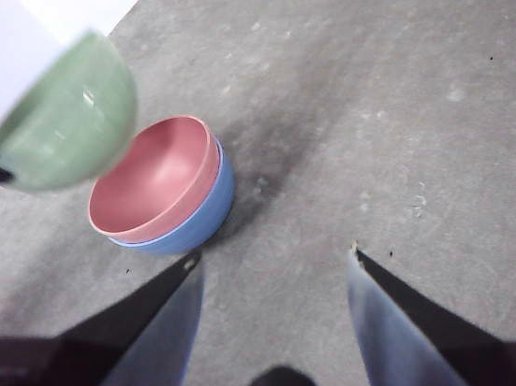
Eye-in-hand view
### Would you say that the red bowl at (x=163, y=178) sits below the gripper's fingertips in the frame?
No.

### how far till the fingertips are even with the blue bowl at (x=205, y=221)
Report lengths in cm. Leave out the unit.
23.6

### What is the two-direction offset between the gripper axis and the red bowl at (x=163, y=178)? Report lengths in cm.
left 13.2, then down 10.9

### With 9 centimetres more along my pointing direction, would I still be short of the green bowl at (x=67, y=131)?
Yes.

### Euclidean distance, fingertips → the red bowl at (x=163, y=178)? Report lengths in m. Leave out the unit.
0.386

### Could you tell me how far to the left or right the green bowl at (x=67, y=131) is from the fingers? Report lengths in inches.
left 6.1

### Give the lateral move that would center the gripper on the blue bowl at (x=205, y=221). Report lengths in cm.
left 6.5

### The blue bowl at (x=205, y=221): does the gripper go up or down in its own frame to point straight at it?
down

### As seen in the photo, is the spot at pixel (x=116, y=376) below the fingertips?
Yes.

